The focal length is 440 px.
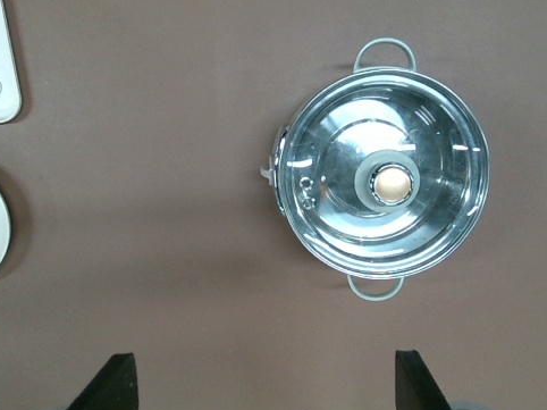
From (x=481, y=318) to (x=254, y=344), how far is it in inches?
13.71

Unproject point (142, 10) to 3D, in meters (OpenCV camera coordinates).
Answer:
(-0.180, -0.267, 0.606)

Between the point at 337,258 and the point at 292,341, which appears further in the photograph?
the point at 292,341

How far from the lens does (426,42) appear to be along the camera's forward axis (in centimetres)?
58.7

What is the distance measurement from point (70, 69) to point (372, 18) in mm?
427

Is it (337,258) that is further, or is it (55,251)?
(55,251)

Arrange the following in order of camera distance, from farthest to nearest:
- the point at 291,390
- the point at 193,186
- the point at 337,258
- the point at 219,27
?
1. the point at 291,390
2. the point at 193,186
3. the point at 219,27
4. the point at 337,258

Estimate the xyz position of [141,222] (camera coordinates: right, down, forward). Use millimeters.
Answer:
(-195, 25, 660)

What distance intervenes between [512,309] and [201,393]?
49.8 centimetres

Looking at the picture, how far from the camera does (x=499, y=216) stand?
24.45 inches

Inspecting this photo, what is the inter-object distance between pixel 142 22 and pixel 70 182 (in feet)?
0.83

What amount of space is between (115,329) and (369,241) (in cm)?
41.6

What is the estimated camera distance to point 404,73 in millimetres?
486

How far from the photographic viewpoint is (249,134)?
62.7 centimetres

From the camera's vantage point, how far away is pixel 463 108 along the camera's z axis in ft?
1.61

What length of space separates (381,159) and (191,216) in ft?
1.02

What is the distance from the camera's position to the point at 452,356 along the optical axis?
66.3 cm

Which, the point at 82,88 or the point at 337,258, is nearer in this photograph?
the point at 337,258

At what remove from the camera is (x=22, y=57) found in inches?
24.75

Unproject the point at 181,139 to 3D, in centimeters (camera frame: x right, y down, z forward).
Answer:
(-13.1, -9.4, 63.4)

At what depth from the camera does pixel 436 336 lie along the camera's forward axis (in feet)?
2.16

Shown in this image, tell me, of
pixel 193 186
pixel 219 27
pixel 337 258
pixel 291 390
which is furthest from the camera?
pixel 291 390

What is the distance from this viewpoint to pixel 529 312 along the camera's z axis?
643 millimetres
